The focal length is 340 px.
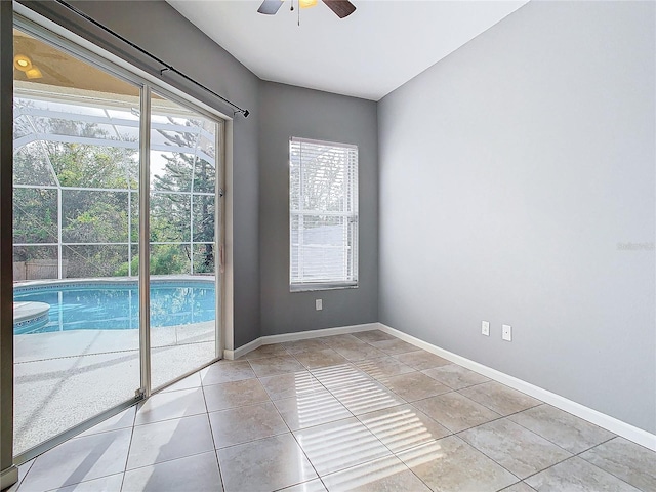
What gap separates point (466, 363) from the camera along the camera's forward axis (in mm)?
2930

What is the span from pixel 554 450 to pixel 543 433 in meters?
0.17

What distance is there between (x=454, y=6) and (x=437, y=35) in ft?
1.16

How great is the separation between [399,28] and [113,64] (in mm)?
2045

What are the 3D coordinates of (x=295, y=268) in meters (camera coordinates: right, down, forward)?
(-0.36, 0.25, 3.79)

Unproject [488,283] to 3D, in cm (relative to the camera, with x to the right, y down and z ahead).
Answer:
(129, 30, 274)

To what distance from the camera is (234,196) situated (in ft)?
10.3

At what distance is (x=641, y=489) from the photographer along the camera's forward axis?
1.51 m

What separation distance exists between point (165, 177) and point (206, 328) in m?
1.34

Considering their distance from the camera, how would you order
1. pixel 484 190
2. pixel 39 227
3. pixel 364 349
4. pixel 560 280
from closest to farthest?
pixel 39 227
pixel 560 280
pixel 484 190
pixel 364 349

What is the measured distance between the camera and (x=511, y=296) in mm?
2551

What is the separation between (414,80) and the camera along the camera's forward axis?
350cm

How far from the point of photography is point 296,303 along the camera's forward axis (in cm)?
376

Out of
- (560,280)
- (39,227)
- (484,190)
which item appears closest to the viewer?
(39,227)

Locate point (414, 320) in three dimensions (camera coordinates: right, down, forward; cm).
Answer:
(91, 78, 357)

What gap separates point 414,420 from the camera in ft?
6.83

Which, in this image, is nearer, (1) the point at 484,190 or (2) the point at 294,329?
(1) the point at 484,190

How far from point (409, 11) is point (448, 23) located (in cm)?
35

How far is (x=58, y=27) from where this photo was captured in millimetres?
1742

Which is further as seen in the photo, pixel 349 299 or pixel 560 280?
pixel 349 299

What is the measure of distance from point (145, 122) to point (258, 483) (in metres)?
2.30

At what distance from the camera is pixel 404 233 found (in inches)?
147
